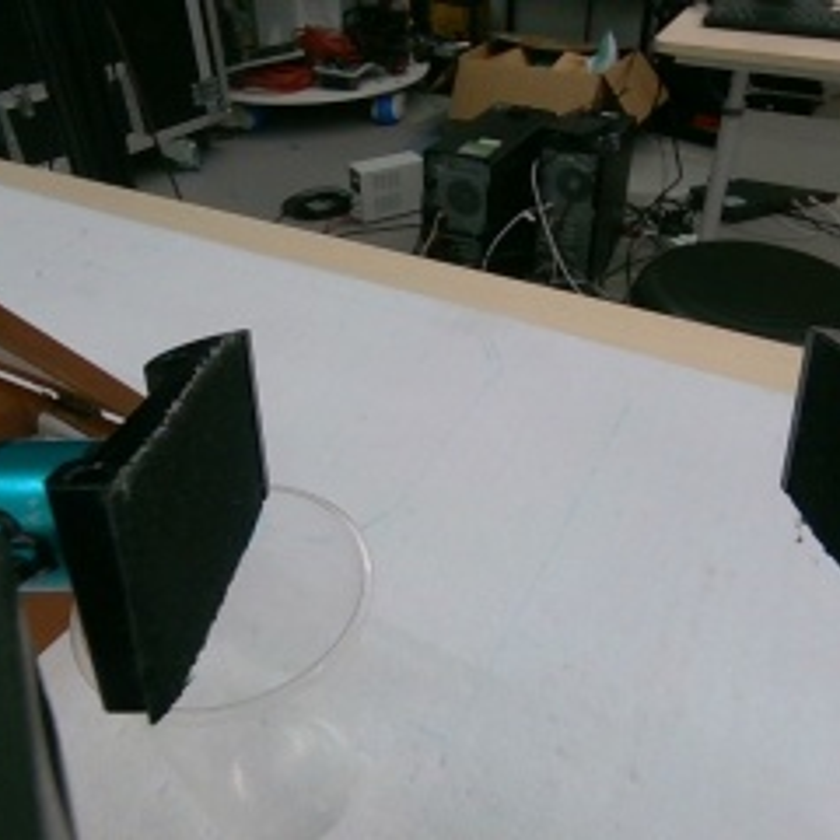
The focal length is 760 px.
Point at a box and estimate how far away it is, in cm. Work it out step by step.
Location: (533, 75)
Edges: (457, 78), (660, 82)
Size in the image = √((660 - 457)² + (82 - 78)²) = 203 px
True size ≈ 71.6 cm
Depth = focal length · true size / size in the image = 760 · 71.6 / 203 = 268.1 cm
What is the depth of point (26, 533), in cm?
7.8
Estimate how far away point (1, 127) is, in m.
1.688
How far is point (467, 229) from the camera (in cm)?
174.9
